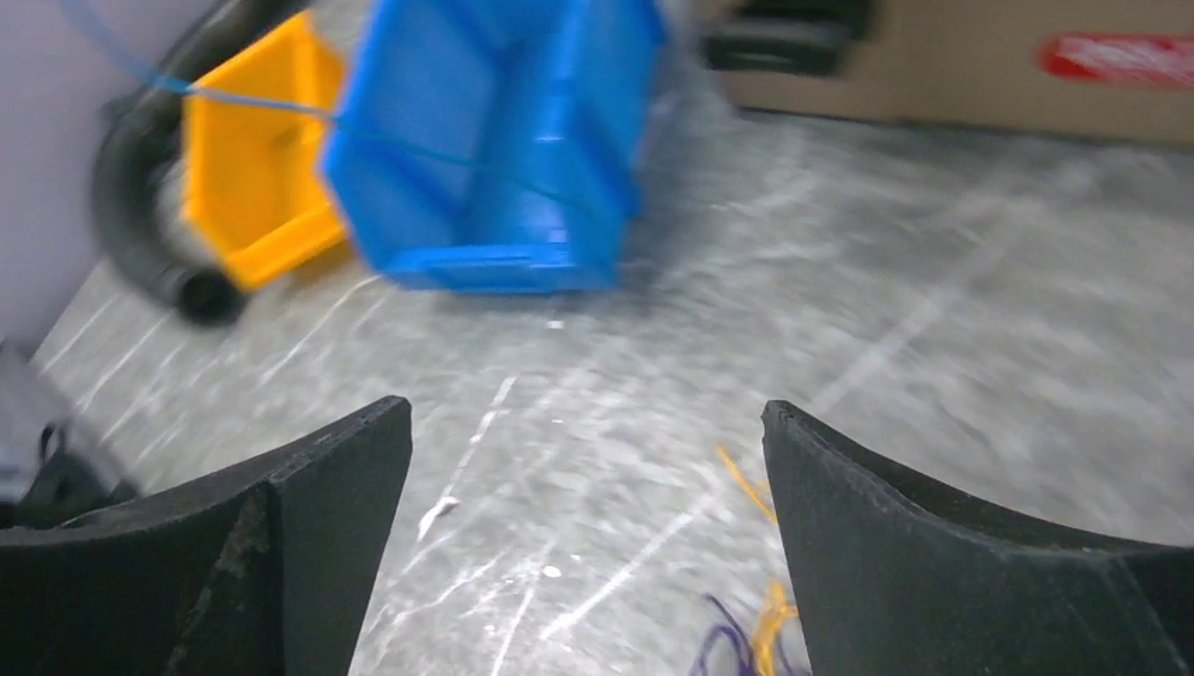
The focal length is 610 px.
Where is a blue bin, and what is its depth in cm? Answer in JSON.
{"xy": [503, 83], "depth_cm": 46.5}
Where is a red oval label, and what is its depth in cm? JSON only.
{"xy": [1096, 57], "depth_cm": 24.5}
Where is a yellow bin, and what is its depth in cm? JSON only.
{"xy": [259, 210], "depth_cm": 48.9}
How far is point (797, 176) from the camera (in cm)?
35.2
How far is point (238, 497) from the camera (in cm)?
8.4
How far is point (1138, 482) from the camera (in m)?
0.25
